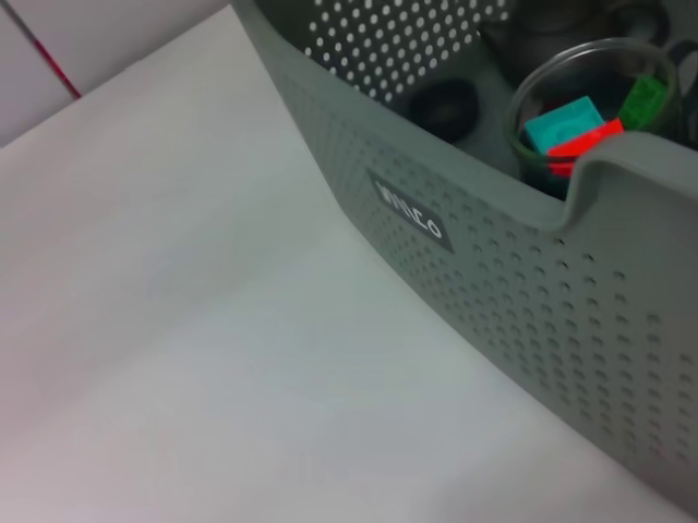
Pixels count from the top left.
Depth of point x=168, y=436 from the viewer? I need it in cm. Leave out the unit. 38.0
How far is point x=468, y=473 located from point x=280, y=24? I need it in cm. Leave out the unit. 27.5
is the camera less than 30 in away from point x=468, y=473 yes
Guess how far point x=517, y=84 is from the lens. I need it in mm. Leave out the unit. 445
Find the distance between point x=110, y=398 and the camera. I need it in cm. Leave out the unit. 41.6
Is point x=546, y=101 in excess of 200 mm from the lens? yes
